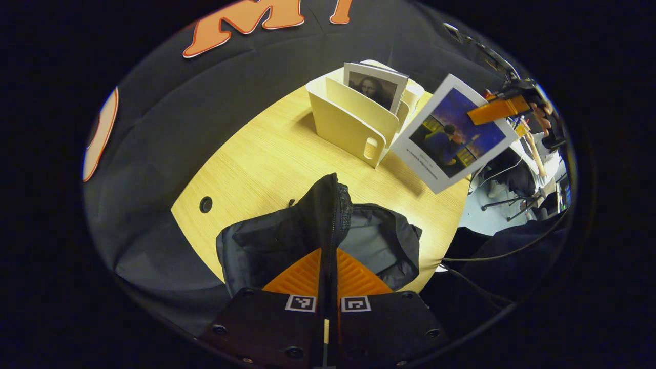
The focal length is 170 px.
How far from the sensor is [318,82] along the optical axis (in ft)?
1.098

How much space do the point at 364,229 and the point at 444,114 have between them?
311 millimetres

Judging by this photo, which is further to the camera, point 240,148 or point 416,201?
point 240,148

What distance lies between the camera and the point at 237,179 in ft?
1.420

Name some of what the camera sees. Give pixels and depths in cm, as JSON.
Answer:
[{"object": "wooden table", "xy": [266, 159], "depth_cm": 45.5}, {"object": "white bookshelf", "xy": [348, 128], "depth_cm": 35.1}, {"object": "black schoolbag", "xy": [287, 241], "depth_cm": 30.7}, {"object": "blue cover", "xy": [453, 132], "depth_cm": 20.8}]

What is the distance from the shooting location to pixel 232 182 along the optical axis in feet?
1.408

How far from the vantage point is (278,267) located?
10.97 inches

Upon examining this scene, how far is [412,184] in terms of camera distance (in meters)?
0.410

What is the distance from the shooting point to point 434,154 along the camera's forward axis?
26.4 cm

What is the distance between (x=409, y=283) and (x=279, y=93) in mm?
793

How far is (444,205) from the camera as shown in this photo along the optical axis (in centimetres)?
38.1

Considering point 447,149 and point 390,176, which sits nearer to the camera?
point 447,149

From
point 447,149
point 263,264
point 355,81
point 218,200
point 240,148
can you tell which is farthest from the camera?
point 240,148

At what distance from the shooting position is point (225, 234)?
0.978 ft

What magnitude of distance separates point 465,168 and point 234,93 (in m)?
0.612

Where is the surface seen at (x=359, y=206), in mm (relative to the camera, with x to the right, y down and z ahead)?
(73, 49, 358)

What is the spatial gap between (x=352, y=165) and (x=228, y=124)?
0.428 metres

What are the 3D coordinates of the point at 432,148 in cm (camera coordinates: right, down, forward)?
(20.5, -8.6, 26.0)
